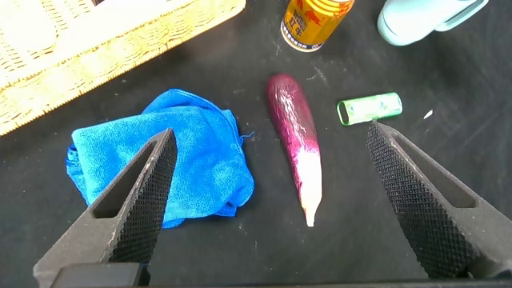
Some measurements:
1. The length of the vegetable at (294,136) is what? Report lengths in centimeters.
~15.1 centimeters
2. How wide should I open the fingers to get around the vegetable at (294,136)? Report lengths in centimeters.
~3.5 centimeters
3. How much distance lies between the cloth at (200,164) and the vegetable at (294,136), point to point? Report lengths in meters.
~0.105 meters
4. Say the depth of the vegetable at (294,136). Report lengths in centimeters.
~27.9 centimeters
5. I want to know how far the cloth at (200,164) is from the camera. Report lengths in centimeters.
~24.4 centimeters
